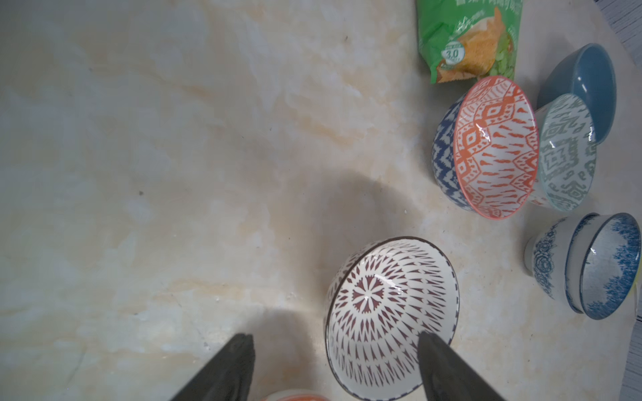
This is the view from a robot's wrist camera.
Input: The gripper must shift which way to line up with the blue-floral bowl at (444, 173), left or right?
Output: From what I can see, right.
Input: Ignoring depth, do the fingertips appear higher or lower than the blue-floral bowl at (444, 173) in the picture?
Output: In the picture, the fingertips appear lower than the blue-floral bowl at (444, 173).
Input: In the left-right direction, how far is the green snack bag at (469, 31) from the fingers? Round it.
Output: Probably 13 centimetres right.
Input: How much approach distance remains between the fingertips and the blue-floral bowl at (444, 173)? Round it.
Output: About 12 centimetres along the axis.
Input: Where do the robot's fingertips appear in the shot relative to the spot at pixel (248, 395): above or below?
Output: The robot's fingertips appear above the spot at pixel (248, 395) in the shot.
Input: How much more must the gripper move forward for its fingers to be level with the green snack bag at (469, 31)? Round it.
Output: 18 centimetres more.
